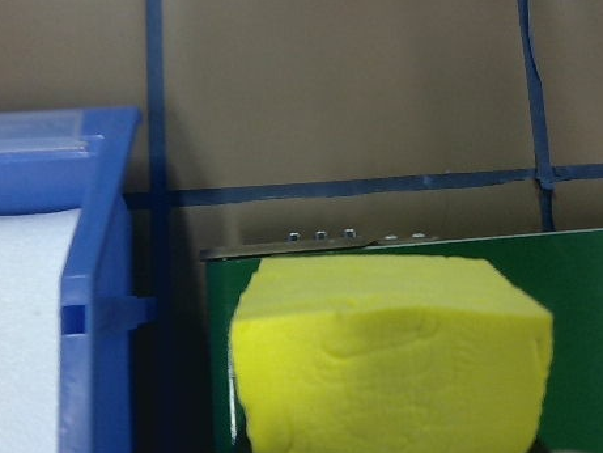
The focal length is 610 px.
By my estimate, the yellow block @ (391,389) is twelve centimetres from the camera.
Of the spot at pixel (86,342) and the spot at pixel (106,111), the one in front from the camera's view is the spot at pixel (86,342).
In this image, the depth of the spot at pixel (345,197) is roughly thirty-seven centimetres.
